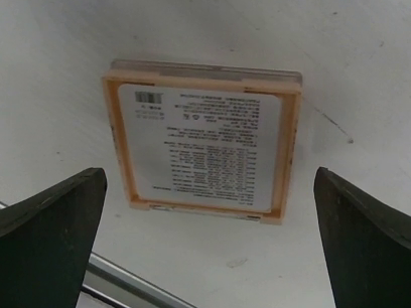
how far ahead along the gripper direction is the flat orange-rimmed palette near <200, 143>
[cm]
Approximately 1.2 cm.
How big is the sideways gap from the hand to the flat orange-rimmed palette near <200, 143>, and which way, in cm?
Estimate: 0.3 cm left.
